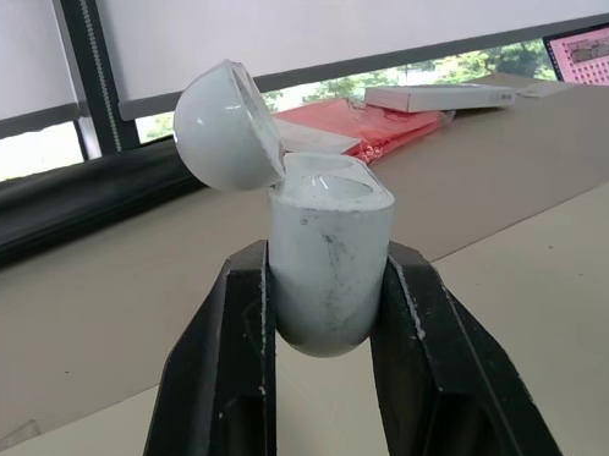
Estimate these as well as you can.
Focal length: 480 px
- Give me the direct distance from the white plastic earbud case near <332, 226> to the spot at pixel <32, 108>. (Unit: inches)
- Looks like 30.8in.
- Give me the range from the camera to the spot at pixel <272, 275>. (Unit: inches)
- It's roughly 3.2in from the lens.
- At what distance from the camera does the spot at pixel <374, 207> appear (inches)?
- Maybe 2.9in.
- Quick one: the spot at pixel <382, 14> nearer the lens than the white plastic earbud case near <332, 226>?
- no
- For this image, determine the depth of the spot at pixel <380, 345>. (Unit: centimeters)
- Depth: 8.0cm.
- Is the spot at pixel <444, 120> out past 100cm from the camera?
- no
